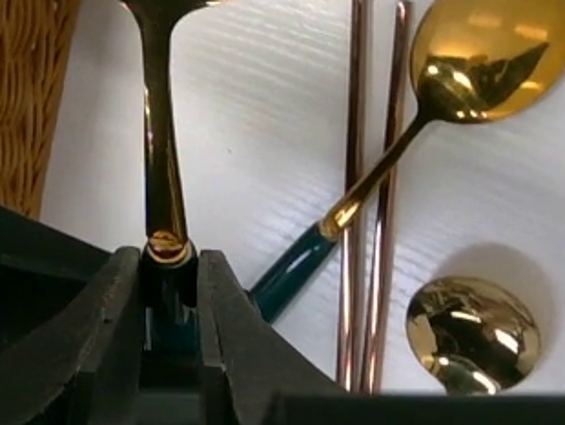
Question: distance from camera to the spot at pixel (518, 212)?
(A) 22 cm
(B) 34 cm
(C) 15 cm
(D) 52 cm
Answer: A

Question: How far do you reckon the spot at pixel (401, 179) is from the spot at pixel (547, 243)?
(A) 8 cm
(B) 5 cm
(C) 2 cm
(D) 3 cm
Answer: B

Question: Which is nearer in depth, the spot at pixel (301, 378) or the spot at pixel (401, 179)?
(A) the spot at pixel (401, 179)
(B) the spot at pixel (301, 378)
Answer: B

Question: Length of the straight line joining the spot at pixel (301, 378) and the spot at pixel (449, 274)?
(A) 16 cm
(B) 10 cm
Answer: A

